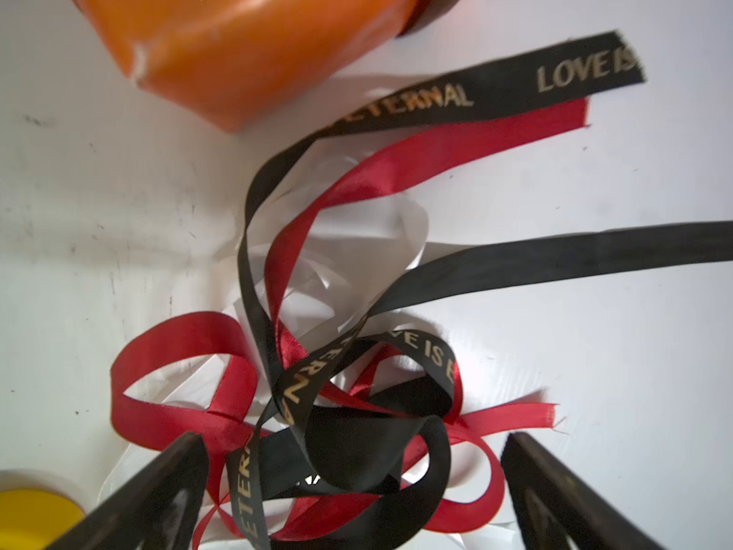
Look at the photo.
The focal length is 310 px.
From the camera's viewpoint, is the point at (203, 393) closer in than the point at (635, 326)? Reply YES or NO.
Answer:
YES
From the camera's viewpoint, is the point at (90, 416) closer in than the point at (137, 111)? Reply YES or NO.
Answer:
NO
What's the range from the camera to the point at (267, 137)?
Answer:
13.7 centimetres
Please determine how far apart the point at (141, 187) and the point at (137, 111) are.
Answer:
2.9 centimetres
